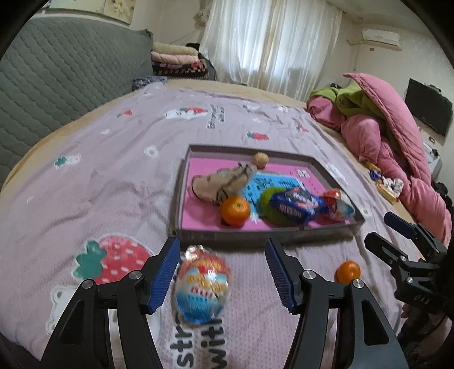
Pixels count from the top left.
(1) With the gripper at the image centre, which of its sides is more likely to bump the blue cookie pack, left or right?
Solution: right
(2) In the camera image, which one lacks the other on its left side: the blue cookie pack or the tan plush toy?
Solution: the tan plush toy
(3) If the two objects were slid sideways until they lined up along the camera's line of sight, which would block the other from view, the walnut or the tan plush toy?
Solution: the tan plush toy
